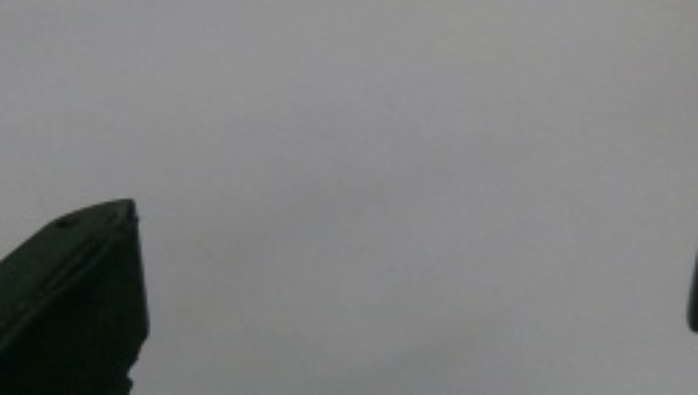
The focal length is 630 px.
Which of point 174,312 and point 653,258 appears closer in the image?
point 174,312

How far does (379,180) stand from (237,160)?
1.89 inches

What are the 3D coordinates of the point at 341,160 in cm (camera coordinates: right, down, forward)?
(-0.2, -1.3, 21.4)

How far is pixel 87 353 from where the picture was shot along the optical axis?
3.00 inches

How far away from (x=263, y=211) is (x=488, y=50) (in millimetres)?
127

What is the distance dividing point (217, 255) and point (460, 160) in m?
0.089

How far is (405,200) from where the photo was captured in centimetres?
20.4

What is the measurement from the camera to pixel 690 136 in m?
0.234

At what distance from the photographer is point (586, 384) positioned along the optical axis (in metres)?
0.165

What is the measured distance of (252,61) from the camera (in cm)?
24.8

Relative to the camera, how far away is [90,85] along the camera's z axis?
9.15 inches

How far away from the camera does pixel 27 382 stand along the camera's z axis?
0.064 meters

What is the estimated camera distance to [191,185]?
20.2 centimetres

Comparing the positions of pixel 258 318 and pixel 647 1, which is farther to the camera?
pixel 647 1

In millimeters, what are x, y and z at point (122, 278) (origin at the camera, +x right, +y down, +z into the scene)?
(-31, 11, 85)

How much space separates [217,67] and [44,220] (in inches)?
3.49

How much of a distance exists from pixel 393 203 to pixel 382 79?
64 millimetres

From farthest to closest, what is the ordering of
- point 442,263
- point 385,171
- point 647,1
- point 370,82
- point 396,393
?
point 647,1, point 370,82, point 385,171, point 442,263, point 396,393

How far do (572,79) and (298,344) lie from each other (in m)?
0.161

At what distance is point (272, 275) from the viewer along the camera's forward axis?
182 mm

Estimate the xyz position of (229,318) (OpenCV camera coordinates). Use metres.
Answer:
(-0.033, 0.033, 0.172)

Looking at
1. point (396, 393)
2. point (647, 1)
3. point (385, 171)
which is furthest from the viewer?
point (647, 1)

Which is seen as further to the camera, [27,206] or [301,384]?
[27,206]
